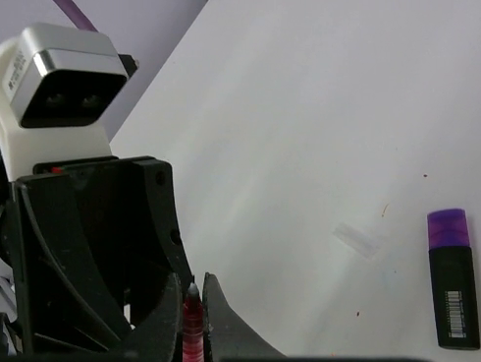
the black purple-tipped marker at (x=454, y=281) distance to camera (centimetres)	27.0
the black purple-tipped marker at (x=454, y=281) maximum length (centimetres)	10.5
